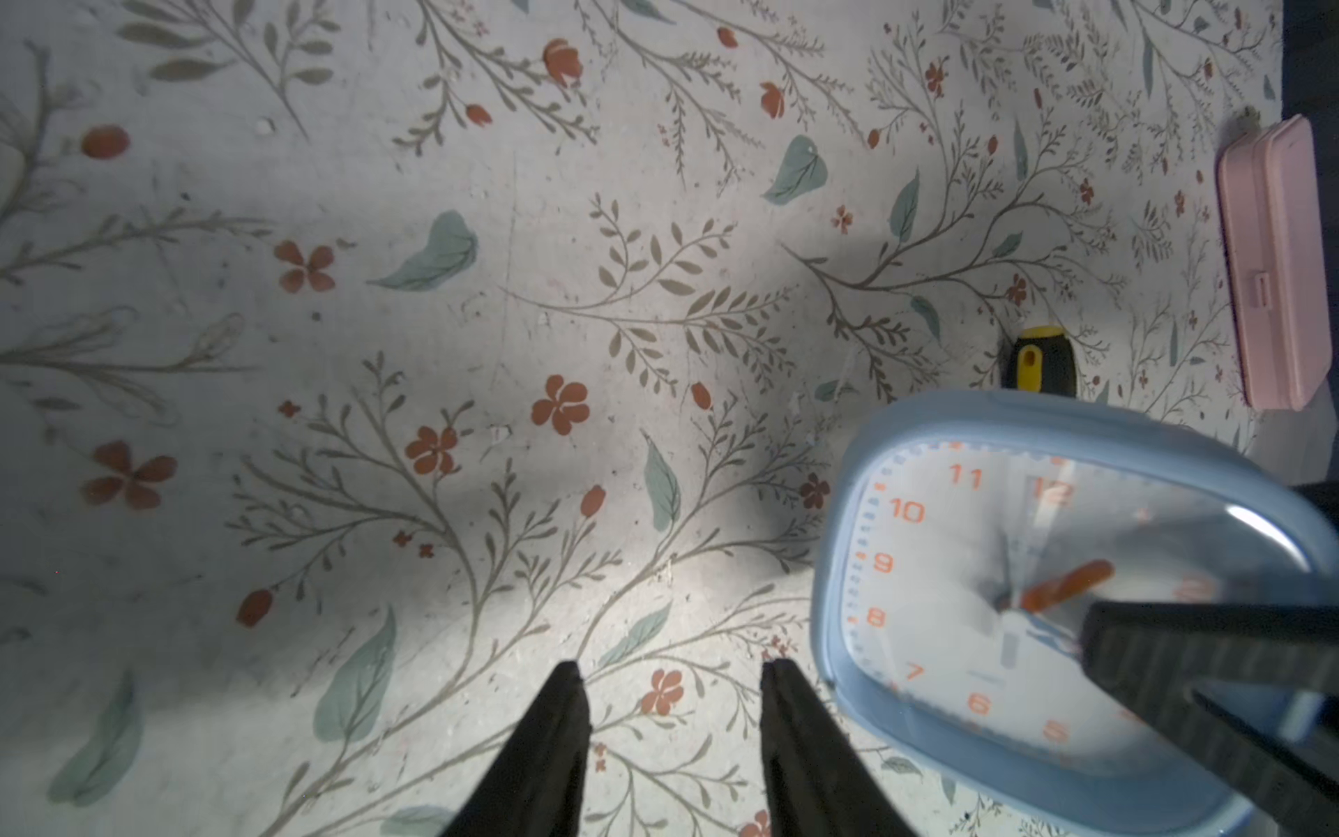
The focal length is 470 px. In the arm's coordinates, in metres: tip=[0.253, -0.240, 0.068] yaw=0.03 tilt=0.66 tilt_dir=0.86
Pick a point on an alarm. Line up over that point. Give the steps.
Alarm: at (1020, 507)
Where the gripper would land: (588, 598)
Gap right in the picture: about 0.072 m
Gap up in the picture: about 0.031 m
Picture right, in the arm's axes = (cos(yaw), sin(yaw)) = (cos(0.03), sin(0.03)) = (1.000, 0.030)
Picture up, in the arm's axes = (-sin(yaw), cos(yaw)) = (-0.030, 1.000)
Move = gap right * picture right + gap up * picture up = 0.072 * (1.000, 0.030) + 0.031 * (-0.030, 1.000) = (0.071, 0.033) m
New position = tip + move = (0.253, -0.240) + (0.071, 0.033) = (0.324, -0.207) m
Length of the move = sqrt(0.071^2 + 0.033^2) = 0.078 m
Lined up to begin with (within 0.02 m)? 0.078 >= 0.02, so no
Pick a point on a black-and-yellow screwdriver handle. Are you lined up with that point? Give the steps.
Black-and-yellow screwdriver handle: at (1039, 370)
Where the gripper would land: (588, 598)
Gap right in the picture: about 0.209 m
Gap up in the picture: about 0.070 m
Picture right, in the arm's axes = (cos(yaw), sin(yaw)) = (cos(0.03), sin(0.03)) = (1.000, 0.030)
Picture up, in the arm's axes = (-sin(yaw), cos(yaw)) = (-0.030, 1.000)
Move = gap right * picture right + gap up * picture up = 0.209 * (1.000, 0.030) + 0.070 * (-0.030, 1.000) = (0.207, 0.076) m
New position = tip + move = (0.253, -0.240) + (0.207, 0.076) = (0.460, -0.164) m
Length of the move = sqrt(0.207^2 + 0.076^2) = 0.221 m
Lined up (within 0.02 m)? 0.221 >= 0.02, so no
